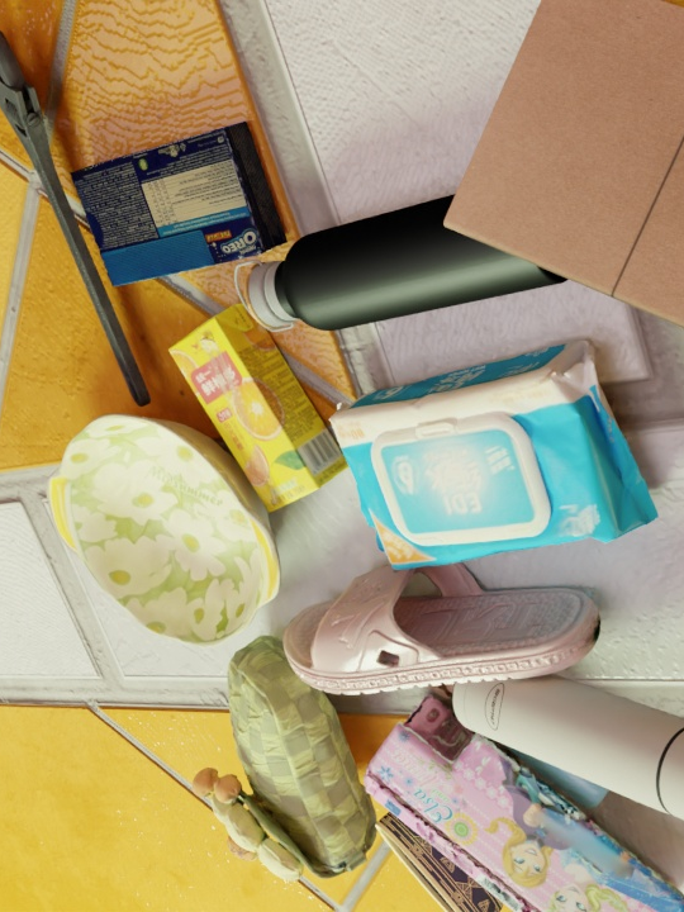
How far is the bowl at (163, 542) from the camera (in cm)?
87.1
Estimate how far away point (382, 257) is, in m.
0.658
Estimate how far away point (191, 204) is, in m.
0.756
